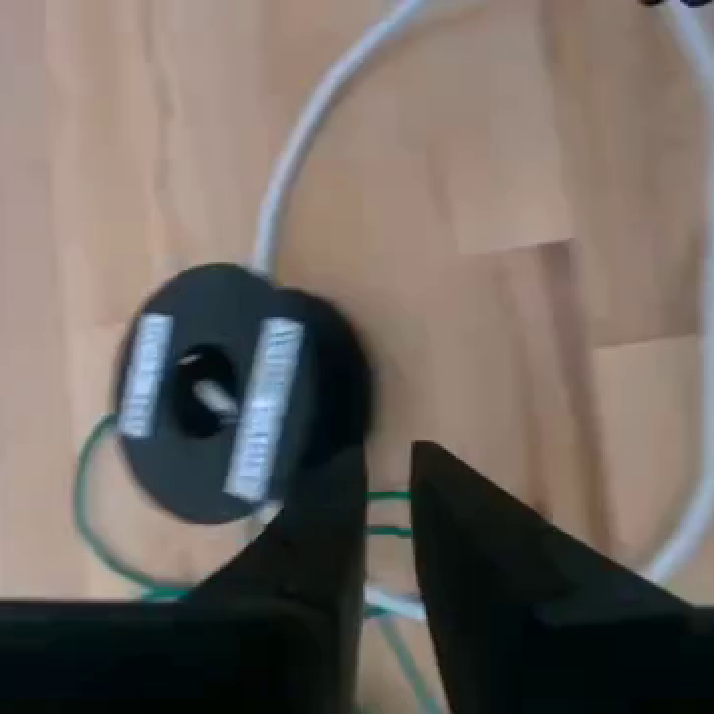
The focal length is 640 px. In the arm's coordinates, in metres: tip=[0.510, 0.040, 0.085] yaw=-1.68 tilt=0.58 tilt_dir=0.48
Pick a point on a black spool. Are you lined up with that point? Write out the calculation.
Black spool: pixel (219, 320)
Spot straight below the gripper: (469, 462)
Offset right in the image: about -0.056 m
Offset up in the image: about 0.036 m
Image right, in the arm's axes = (cos(yaw), sin(yaw)) = (cos(-1.68), sin(-1.68)) = (-0.109, -0.994)
Image up, in the arm's axes = (-sin(yaw), cos(yaw)) = (0.994, -0.109)
Move = offset right * image right + offset up * image up = -0.056 * (-0.109, -0.994) + 0.036 * (0.994, -0.109) = (0.042, 0.052) m
Target = tip + move = (0.510, 0.040) + (0.042, 0.052) = (0.552, 0.092) m
Length of the move = sqrt(0.042^2 + 0.052^2) = 0.067 m
Lined up (within 0.02 m)? 0.067 >= 0.02, so no
